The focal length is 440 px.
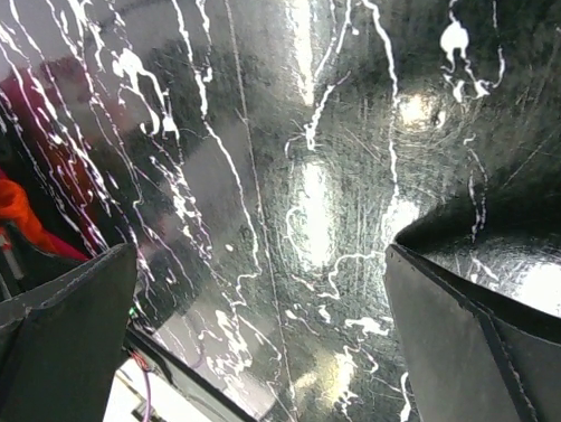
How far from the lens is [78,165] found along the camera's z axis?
30.7cm

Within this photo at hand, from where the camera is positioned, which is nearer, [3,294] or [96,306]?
[96,306]

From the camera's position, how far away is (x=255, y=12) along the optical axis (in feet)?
0.408

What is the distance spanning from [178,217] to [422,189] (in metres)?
0.160

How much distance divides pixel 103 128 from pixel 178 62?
0.100 m

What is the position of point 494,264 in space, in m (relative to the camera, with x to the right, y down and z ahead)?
(0.062, 0.016, 0.130)

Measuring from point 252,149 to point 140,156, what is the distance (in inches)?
3.64

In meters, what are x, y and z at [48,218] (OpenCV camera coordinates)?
(-0.261, 0.009, 0.481)

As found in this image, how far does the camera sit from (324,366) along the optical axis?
0.255m

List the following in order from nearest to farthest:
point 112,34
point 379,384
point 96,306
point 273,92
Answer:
point 96,306 → point 273,92 → point 112,34 → point 379,384

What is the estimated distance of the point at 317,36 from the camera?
4.59 inches

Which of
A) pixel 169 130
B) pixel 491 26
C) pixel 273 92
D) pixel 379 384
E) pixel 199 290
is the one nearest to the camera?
pixel 491 26

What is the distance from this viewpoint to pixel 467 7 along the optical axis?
9.0 centimetres

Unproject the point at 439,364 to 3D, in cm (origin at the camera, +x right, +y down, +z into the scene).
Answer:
(3.8, 3.6, 10.7)

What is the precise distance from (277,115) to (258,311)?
151 mm

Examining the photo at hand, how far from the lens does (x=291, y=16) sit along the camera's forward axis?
0.386ft

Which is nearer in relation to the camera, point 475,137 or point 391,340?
point 475,137

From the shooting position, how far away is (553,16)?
82 millimetres

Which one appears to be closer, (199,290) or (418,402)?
(418,402)

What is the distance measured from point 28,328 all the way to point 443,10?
106 mm

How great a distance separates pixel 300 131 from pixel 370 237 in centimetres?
4.5

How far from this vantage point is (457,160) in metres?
0.115

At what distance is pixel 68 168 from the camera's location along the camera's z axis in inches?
12.77
